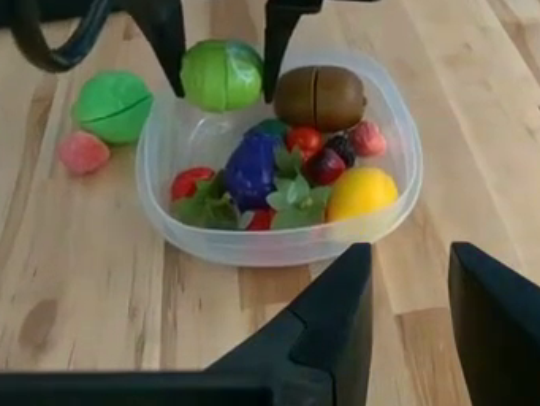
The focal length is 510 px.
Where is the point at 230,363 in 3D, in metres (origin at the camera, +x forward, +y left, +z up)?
(0.062, 0.004, -0.019)

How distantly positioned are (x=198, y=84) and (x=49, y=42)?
227 mm

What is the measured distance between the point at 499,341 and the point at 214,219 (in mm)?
253

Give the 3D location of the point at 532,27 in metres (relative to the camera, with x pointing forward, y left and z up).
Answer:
(0.464, -0.259, 0.174)

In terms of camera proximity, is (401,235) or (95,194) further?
(95,194)

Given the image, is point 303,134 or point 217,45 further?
point 303,134

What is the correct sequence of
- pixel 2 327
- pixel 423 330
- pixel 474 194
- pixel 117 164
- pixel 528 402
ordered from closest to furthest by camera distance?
pixel 528 402
pixel 423 330
pixel 2 327
pixel 474 194
pixel 117 164

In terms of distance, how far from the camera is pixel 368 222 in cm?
28.4

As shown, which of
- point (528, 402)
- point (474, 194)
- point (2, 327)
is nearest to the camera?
point (528, 402)

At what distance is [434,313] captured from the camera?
0.298 meters

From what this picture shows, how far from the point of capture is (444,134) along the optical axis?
1.262ft

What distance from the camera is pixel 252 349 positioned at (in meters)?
0.066

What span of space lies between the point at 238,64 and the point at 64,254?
158 mm

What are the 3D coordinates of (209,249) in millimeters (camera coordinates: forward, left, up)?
(290, 31, -25)

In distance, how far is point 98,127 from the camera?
0.368 meters

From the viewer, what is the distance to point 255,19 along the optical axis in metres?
0.486

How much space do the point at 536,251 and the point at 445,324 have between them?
0.085 meters

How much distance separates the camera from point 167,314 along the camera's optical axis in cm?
31.3

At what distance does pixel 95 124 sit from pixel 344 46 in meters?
0.220

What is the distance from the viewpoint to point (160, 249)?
340mm

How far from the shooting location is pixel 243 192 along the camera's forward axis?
1.033ft

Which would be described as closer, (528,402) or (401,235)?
(528,402)

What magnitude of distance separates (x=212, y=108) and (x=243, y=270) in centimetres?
10.0
